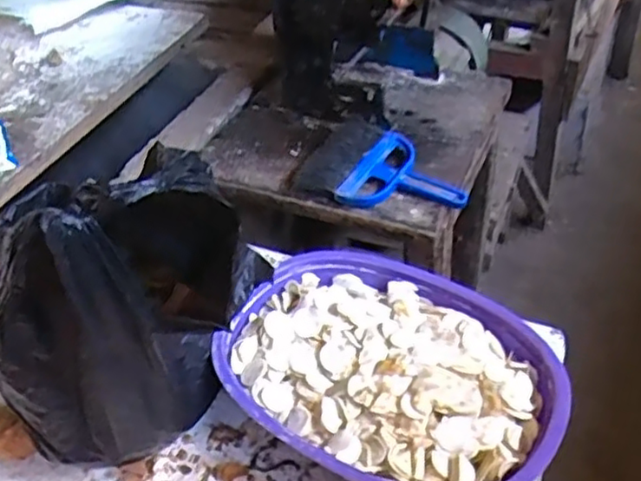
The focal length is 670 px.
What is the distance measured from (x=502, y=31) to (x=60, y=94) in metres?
0.863

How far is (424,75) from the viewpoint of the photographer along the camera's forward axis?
0.997 metres

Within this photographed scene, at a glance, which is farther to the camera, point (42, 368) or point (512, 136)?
point (512, 136)

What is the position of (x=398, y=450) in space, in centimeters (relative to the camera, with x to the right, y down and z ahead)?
(6.0, 16.3, 52.0)

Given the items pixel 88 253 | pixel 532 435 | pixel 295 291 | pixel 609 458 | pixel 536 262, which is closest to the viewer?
pixel 88 253

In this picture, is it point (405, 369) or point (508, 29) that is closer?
point (405, 369)

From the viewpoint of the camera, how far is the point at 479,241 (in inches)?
46.97

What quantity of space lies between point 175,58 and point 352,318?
77.4cm

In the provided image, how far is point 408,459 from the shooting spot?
51.5 centimetres

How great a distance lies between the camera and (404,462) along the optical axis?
20.25 inches

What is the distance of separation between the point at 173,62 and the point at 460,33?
53.1cm

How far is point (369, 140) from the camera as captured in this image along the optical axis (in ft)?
2.892

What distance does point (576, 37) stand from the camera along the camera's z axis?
1.328 metres

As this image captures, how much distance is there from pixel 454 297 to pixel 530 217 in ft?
3.375

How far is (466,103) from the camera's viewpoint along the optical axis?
95.3 cm

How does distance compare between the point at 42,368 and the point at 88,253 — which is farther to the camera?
the point at 42,368

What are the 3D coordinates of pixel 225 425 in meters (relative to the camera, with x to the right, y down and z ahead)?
(-0.089, 0.175, 0.625)

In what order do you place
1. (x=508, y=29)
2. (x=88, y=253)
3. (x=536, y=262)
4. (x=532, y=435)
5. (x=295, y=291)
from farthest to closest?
(x=536, y=262)
(x=508, y=29)
(x=295, y=291)
(x=532, y=435)
(x=88, y=253)

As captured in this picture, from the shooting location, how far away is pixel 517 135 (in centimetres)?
134.3

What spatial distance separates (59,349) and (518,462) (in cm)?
35.6

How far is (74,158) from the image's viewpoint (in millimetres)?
1100

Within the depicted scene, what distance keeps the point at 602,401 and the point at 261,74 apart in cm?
93.7

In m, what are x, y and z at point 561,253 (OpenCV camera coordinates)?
(0.585, 0.031, 1.648)
